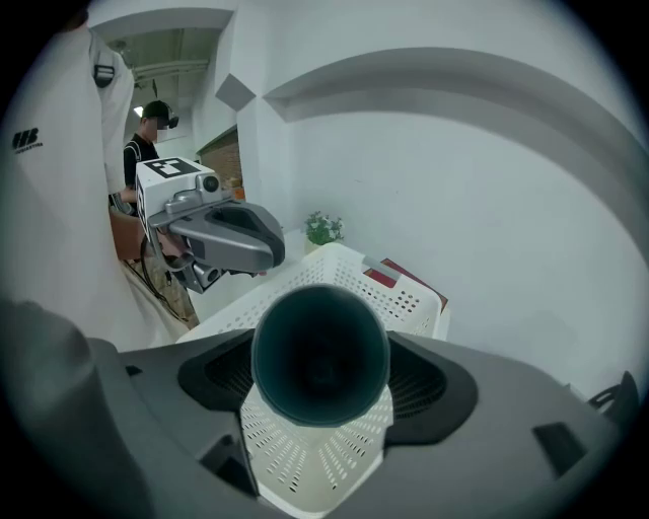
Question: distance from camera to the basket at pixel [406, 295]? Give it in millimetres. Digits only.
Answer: 273

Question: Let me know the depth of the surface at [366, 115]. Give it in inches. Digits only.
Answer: 18.7

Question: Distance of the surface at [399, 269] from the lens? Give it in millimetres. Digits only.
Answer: 582

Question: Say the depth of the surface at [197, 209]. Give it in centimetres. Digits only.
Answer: 12.2

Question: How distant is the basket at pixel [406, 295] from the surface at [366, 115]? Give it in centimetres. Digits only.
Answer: 67.5

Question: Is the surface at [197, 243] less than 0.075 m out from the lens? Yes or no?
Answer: no

